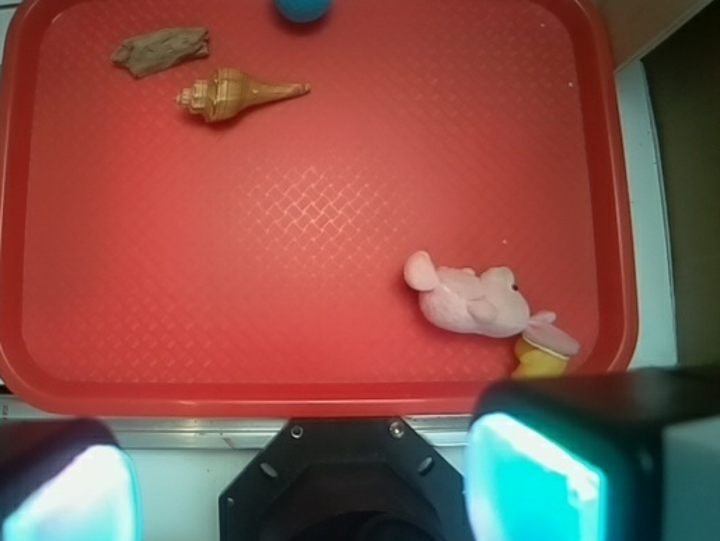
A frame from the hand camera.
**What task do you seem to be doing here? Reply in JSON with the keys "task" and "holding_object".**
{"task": "picking up or sorting small objects on a tray", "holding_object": false}

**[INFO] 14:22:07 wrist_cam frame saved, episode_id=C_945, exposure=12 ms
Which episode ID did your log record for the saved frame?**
The log recorded the episode ID as C_945.

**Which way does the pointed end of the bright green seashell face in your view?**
The shell is tan-orange rather than green, and its long pointed end faces right.

**depth from camera for the small tan-orange knobbly spiral shell at x=237, y=91
(Unit: mm) Reply in plain English.**
Roughly 306 mm from the viewpoint.

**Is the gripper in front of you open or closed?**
Open, with the fingers apart

